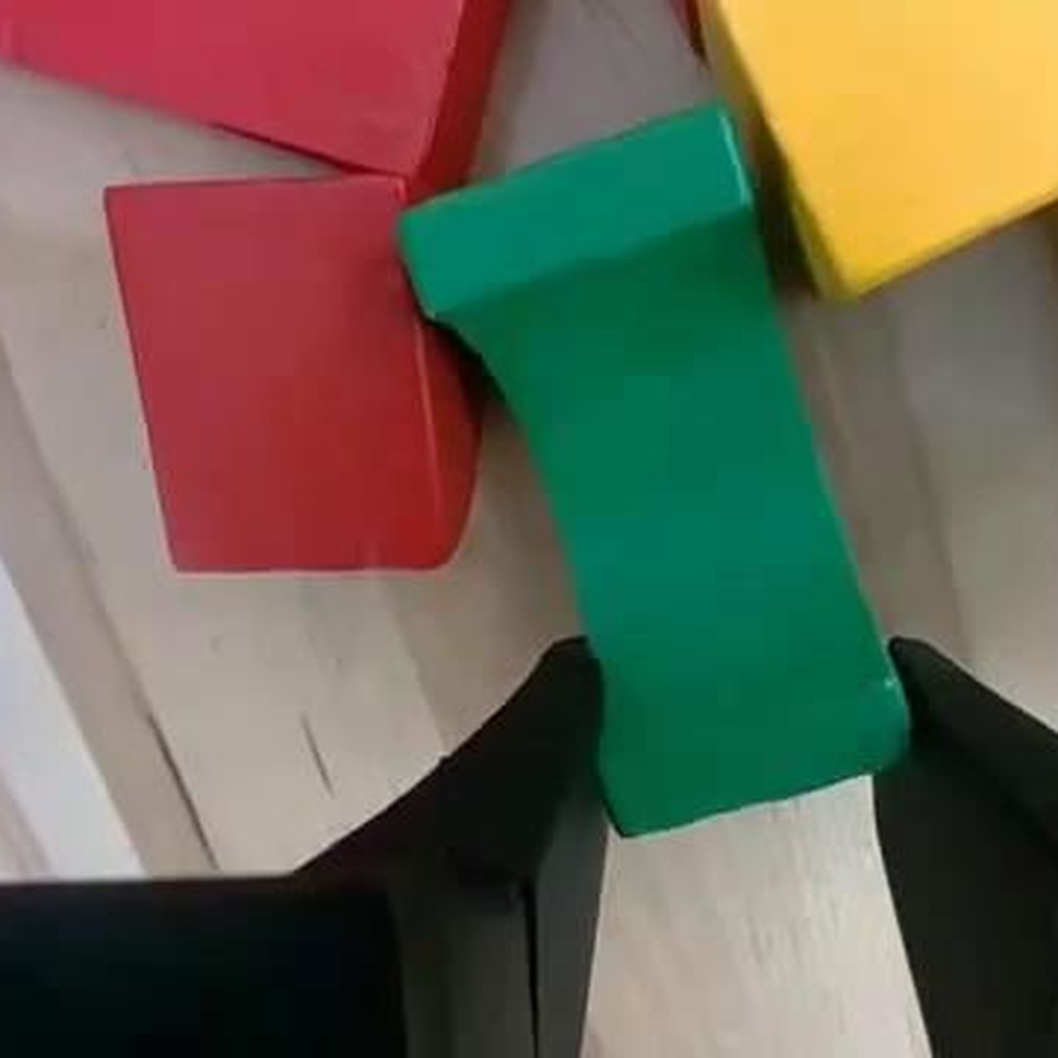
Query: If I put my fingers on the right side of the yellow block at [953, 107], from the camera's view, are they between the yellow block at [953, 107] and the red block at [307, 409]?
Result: No.
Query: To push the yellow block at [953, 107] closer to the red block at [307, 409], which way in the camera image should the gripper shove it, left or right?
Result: Left.
